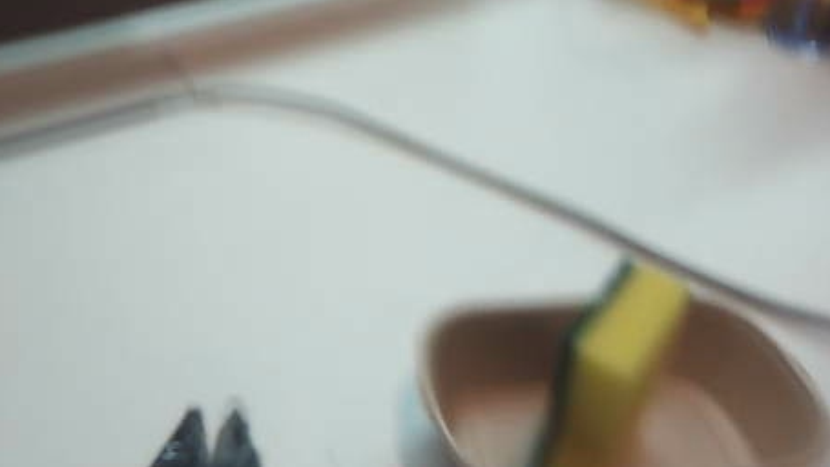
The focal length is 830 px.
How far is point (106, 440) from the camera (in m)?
0.432
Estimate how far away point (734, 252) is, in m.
0.555
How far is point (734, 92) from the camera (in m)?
0.731
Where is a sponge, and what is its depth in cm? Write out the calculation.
Pixel: (615, 345)
Edges: (559, 362), (644, 399)
Size in the image = √((644 - 559)² + (399 - 362)²) = 93 px
Actual size ≈ 3.8 cm
Depth = focal length × actual size / size in the image = 830 × 3.8 / 93 = 33.9 cm
